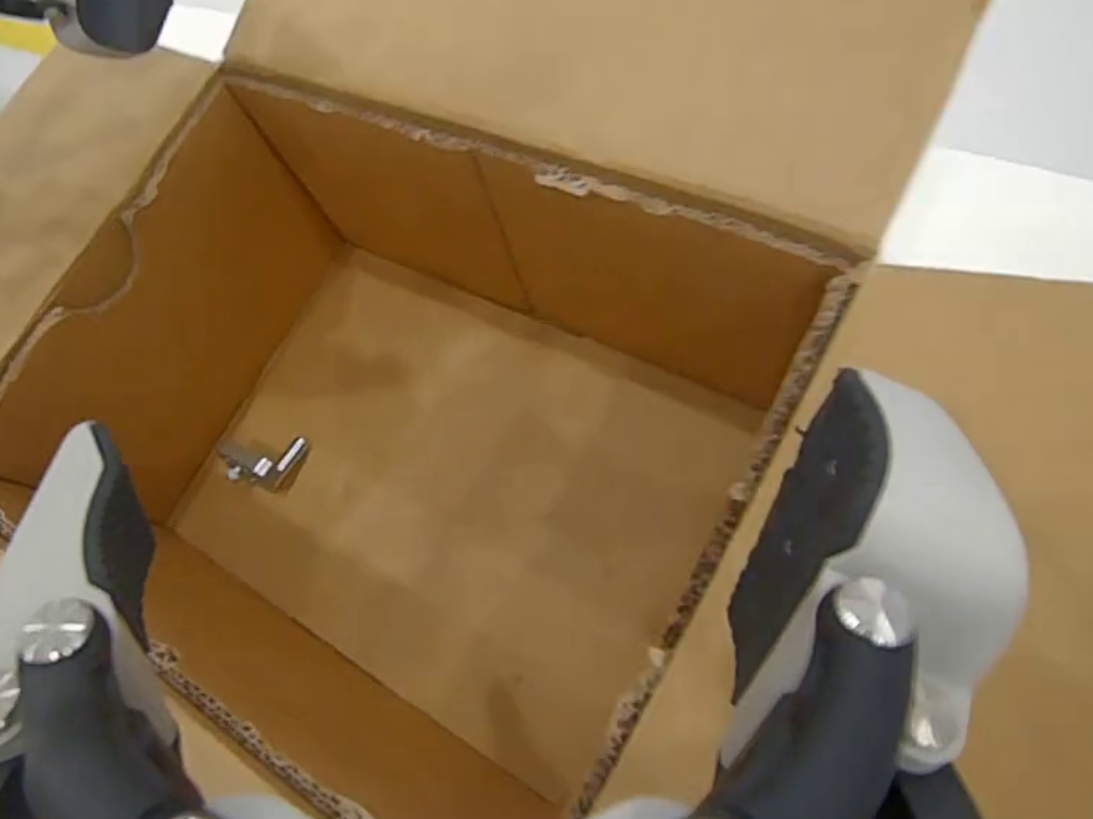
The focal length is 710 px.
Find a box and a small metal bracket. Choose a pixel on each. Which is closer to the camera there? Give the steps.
Box: at (522, 204), depth ≈ 30.6 cm
Small metal bracket: at (273, 473), depth ≈ 40.9 cm
Comparison: 30.6 < 40.9
Answer: box
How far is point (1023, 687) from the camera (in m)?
0.14
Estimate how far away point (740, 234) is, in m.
0.24
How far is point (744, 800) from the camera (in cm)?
6.4
